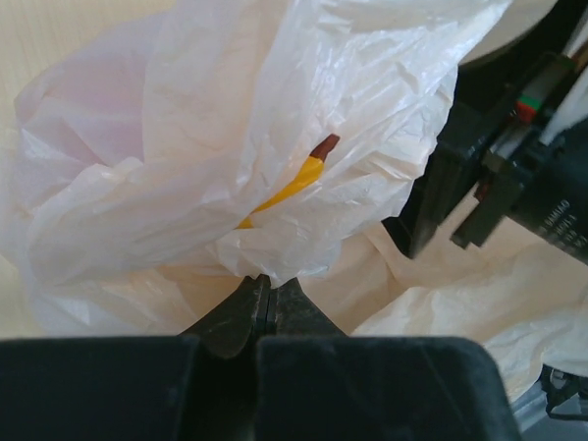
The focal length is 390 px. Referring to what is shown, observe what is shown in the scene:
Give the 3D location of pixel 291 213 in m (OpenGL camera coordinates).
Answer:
(-0.001, 0.002, -0.118)

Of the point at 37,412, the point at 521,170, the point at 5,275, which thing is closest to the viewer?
the point at 37,412

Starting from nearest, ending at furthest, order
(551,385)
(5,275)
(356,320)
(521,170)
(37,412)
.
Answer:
(37,412) < (521,170) < (5,275) < (356,320) < (551,385)

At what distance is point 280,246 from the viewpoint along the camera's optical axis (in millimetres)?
120

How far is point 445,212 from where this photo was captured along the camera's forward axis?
6.31 inches

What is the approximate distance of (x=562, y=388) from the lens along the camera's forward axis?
43.8 centimetres

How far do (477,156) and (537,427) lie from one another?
43.6 cm

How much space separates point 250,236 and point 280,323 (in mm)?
41

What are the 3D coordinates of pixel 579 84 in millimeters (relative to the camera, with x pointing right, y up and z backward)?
(88, 42, -119)

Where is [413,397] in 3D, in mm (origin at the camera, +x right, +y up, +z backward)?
(10, -14, -31)

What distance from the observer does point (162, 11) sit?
0.25 m

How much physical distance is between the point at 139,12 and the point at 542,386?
53.0cm

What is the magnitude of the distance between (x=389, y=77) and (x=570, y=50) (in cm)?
10.1

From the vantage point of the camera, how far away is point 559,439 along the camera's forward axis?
44.4 centimetres

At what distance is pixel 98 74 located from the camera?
21.2 centimetres

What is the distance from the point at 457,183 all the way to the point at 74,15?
0.24 meters

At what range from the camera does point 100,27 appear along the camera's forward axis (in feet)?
0.77

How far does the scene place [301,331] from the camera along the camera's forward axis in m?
0.08

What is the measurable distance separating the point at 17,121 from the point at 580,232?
0.27m

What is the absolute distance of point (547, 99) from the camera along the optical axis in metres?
0.13

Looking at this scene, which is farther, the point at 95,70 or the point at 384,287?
the point at 384,287

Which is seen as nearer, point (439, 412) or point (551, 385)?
point (439, 412)

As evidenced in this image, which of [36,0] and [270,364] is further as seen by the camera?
[36,0]
